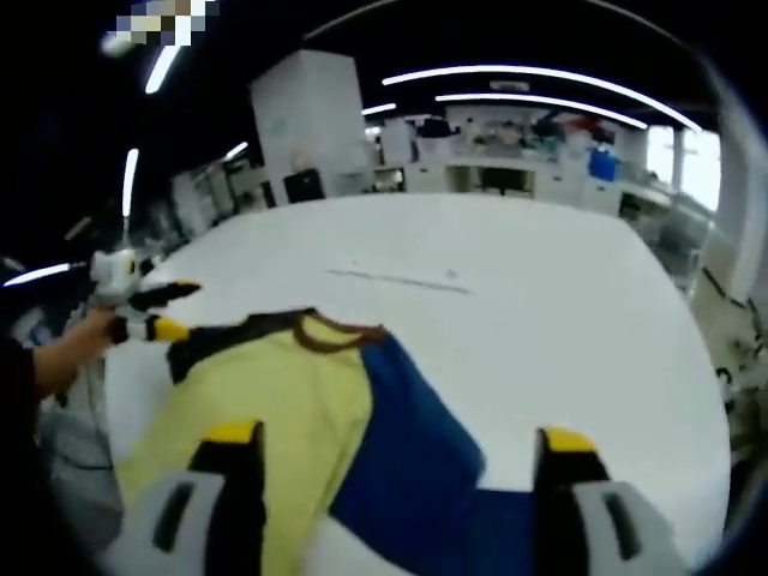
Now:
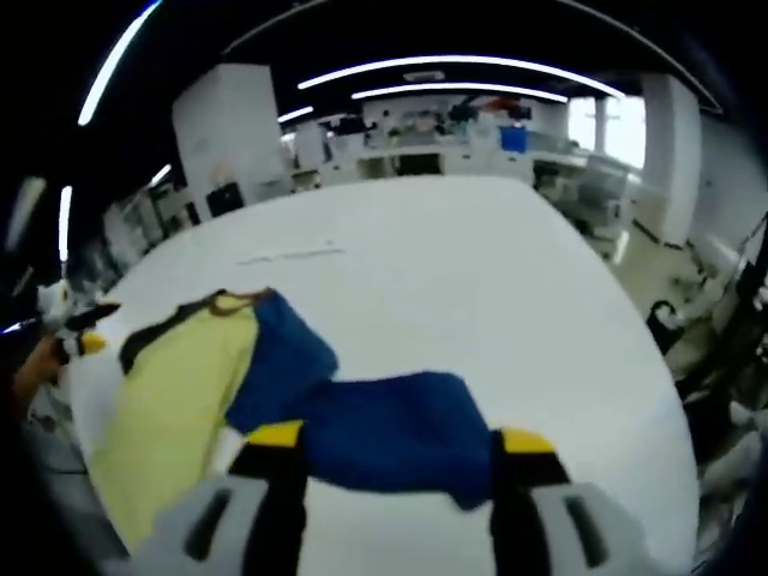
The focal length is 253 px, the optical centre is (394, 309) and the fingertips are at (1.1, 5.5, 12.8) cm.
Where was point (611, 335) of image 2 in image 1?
out of view
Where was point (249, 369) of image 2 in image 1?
[359, 448]
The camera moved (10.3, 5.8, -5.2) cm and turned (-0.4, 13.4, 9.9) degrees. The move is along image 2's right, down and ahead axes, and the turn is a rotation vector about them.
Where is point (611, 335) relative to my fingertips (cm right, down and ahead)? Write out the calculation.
Match in image 1: out of view, so can't triangulate
Depth by eye ≈ 18.2 cm
Right of the camera ≈ 21.6 cm
Down from the camera ≈ 2.6 cm
Offset = (right, down, depth) - fingertips = (21.6, 2.6, 18.2) - (1.1, 5.5, 12.8) = (20.5, -2.9, 5.4) cm
Between the fingers? no
